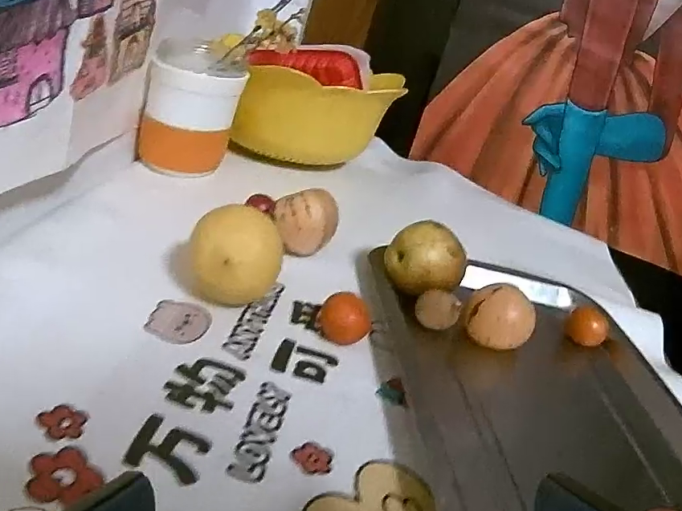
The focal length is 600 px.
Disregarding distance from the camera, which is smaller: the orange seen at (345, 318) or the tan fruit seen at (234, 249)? the orange
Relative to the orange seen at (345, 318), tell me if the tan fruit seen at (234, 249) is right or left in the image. left
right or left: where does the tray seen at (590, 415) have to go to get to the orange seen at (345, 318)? left
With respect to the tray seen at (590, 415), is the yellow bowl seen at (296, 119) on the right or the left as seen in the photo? left
